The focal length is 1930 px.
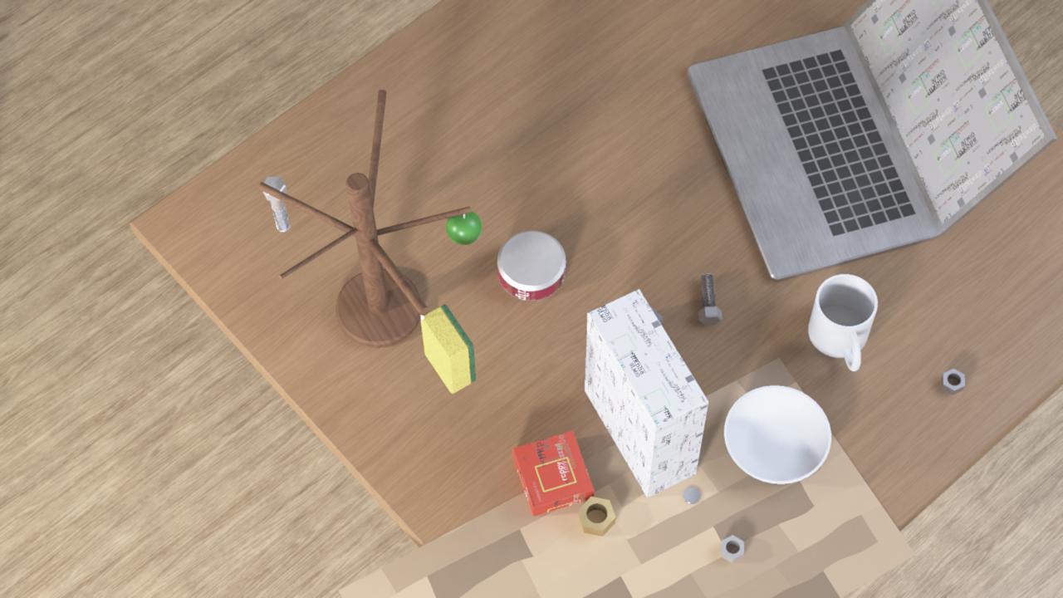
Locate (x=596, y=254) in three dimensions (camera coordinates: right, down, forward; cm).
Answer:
(8.2, -5.6, 243.1)

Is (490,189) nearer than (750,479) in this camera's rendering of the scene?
No

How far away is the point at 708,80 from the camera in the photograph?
2537 mm

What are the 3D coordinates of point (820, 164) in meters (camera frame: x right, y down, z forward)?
(0.370, -0.173, 2.474)

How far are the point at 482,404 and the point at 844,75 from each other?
0.662 metres

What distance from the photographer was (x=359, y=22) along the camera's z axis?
3.504m

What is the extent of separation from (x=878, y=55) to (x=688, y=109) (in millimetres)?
257

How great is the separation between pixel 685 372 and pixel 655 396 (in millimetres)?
44

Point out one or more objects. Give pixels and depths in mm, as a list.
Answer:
- coin [692,495]: 2276 mm
- ball [464,228]: 2242 mm

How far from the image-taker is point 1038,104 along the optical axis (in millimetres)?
2311

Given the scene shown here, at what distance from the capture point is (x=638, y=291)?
2.170m

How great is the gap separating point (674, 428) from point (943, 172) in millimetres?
556

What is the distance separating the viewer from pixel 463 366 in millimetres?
2178

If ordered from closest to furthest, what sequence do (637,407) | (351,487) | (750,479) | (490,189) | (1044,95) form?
(637,407)
(750,479)
(490,189)
(351,487)
(1044,95)

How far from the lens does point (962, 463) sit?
229.5 cm

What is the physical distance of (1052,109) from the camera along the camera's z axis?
340.4 cm

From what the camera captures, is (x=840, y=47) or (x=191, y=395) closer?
(x=840, y=47)

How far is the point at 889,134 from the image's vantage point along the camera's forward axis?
249.5cm
